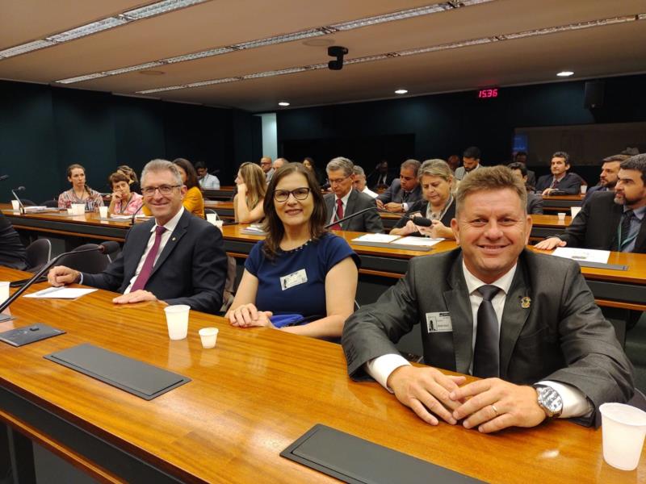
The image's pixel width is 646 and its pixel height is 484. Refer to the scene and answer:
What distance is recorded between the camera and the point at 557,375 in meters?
1.04

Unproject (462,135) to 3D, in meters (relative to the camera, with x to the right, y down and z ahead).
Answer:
(2.99, -2.30, 10.14)

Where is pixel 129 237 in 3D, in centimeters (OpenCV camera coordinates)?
(-103, -2, 252)

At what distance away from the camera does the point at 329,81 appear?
8.87 m

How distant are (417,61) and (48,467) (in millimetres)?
6927

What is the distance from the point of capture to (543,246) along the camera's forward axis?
9.57 feet

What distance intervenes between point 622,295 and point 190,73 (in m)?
7.40

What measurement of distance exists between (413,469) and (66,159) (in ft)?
33.9

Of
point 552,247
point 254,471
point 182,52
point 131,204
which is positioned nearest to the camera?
point 254,471

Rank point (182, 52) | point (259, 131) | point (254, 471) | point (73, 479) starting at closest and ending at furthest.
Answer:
point (254, 471) → point (73, 479) → point (182, 52) → point (259, 131)

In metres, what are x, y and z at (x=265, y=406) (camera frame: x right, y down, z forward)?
(-0.13, 0.38, 1.09)

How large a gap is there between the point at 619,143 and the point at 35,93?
10.9 metres

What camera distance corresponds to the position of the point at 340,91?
1005 cm

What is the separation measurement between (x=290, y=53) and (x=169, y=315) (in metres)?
5.75

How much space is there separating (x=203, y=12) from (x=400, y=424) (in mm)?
4749

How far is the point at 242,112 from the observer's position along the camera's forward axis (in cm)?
1306

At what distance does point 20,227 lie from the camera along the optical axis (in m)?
5.56

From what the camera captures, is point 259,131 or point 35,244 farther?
point 259,131

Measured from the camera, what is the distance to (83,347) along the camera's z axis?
1.46 m

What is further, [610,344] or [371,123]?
[371,123]

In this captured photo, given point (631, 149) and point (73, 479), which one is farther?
point (631, 149)

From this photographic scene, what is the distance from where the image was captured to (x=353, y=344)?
1290mm

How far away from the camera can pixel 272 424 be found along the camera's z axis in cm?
101
